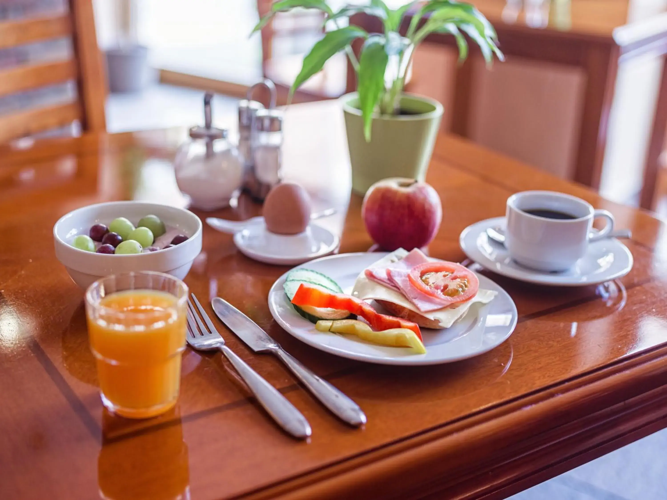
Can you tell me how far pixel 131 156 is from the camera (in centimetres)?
124

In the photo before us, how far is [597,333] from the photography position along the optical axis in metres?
0.74

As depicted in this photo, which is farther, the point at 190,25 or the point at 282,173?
the point at 190,25

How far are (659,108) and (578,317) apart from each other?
1954mm

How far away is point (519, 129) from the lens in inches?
109

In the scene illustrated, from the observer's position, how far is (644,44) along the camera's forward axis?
6.63 ft

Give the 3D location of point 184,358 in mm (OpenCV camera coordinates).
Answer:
(-143, 104, 669)

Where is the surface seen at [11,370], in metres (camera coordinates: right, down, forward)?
(-0.29, 0.11, 0.64)

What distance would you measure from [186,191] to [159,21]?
419 cm

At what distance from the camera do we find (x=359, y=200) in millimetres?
1127

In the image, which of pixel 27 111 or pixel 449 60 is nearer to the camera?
pixel 27 111

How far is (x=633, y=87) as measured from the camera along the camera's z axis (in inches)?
112

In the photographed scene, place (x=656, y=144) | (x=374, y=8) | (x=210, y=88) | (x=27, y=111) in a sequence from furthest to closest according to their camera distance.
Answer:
(x=210, y=88)
(x=656, y=144)
(x=27, y=111)
(x=374, y=8)

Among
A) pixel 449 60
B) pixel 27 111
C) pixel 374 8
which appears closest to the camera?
pixel 374 8

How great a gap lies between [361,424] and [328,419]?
3 centimetres

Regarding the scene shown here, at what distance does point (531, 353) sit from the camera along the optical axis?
70cm

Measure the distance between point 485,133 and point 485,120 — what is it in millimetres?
55

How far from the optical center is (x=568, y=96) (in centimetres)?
263

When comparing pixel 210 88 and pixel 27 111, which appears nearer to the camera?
pixel 27 111

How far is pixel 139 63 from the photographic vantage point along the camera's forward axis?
14.0ft

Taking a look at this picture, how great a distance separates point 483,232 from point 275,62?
5.84 ft

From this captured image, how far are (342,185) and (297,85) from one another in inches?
9.3

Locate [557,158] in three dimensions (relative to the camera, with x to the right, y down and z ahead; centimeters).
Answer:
(87, -35, 271)
